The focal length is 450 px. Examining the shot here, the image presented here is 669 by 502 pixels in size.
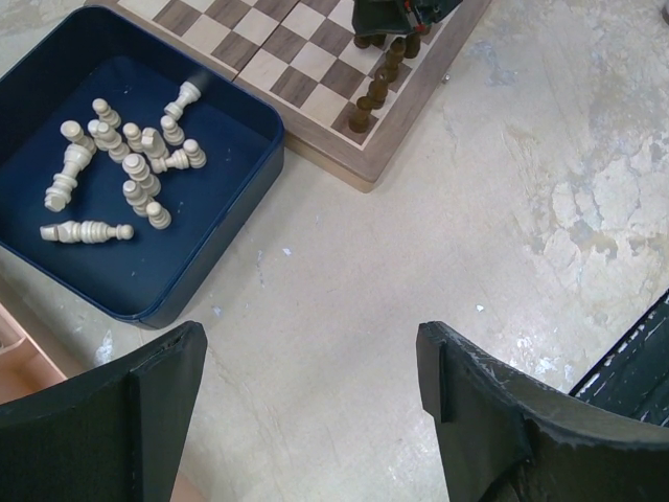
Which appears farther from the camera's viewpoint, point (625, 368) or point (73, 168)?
point (625, 368)

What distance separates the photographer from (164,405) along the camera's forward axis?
111 millimetres

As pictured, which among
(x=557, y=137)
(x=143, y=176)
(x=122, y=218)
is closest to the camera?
(x=143, y=176)

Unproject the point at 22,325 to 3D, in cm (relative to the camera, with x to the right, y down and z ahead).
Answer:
(-20.1, 4.8, 28.8)

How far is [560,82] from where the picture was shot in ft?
1.447

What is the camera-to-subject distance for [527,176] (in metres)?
0.408

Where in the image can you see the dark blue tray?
(164,270)

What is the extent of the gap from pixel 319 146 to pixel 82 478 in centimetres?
31.5

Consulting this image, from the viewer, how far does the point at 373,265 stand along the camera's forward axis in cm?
36.9

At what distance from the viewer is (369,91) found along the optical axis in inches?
14.31

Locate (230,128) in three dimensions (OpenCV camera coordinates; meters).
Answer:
(-0.089, -0.104, 0.384)

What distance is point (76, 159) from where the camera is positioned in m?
0.345

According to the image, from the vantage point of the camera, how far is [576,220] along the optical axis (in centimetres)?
40.1

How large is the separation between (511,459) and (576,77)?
0.474 metres

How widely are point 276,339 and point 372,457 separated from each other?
0.113 metres

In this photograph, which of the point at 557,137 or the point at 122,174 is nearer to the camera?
the point at 122,174

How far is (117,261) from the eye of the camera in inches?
13.57

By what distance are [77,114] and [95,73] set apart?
0.040 metres
